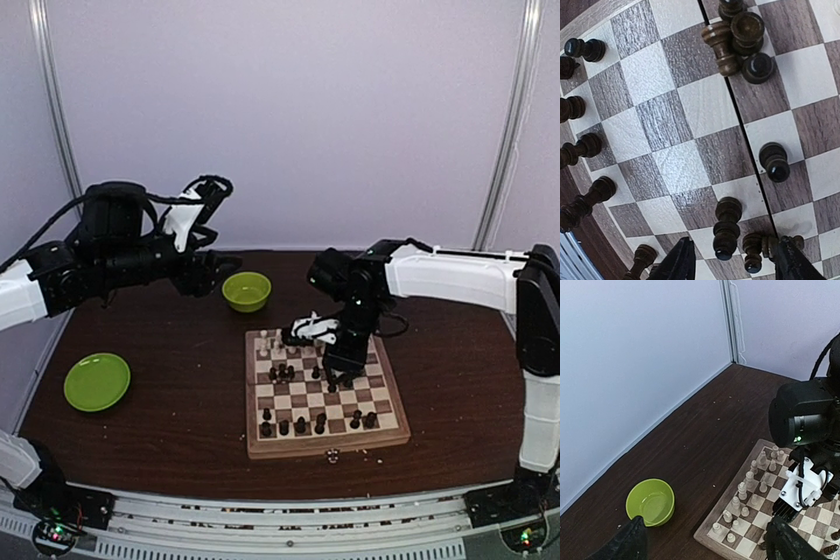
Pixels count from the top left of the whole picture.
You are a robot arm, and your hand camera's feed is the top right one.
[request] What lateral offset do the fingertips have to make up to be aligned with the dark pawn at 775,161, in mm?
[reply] right 18
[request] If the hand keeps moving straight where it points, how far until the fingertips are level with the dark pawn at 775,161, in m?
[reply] 0.018
